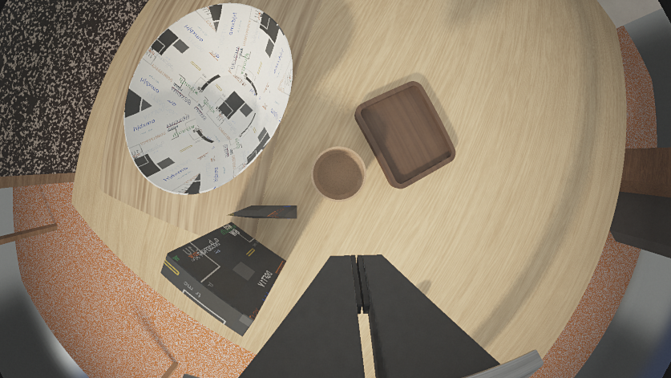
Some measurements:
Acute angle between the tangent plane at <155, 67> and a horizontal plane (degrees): 56 deg
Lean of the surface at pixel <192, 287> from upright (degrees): 90 deg
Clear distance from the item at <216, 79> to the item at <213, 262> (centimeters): 4.3 cm
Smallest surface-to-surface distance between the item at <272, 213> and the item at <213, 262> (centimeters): 2.1 cm
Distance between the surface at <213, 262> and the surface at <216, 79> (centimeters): 23.5 cm
